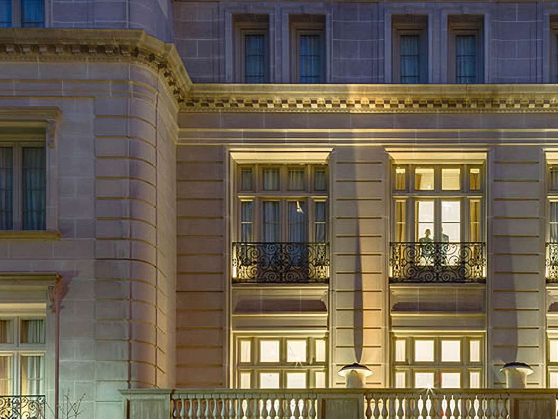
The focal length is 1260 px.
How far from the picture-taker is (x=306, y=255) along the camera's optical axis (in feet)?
105

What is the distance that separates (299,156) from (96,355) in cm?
742

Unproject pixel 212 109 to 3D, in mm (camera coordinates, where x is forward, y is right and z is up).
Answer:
(32553, -1646, 2520)

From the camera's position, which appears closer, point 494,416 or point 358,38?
point 494,416

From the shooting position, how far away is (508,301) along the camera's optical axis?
31.0 metres

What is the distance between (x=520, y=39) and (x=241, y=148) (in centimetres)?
769

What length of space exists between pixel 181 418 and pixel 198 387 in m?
2.55

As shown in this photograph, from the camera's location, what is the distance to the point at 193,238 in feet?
106

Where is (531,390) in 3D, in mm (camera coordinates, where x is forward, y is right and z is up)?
(27293, 5575, -4004)

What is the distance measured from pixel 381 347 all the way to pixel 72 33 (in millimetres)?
10422

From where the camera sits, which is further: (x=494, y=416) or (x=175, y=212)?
(x=175, y=212)

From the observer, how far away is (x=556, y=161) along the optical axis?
104 ft

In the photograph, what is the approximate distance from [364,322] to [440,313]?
1.93m

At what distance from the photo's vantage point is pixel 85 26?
29.9m

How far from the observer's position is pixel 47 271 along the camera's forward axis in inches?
1151

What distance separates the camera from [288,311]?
31.8 m

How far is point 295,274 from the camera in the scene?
32.0m

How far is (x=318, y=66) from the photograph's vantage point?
3305 cm

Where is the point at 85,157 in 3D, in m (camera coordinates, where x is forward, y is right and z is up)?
(29.71, -4.38, 1.17)

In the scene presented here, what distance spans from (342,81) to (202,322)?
279 inches
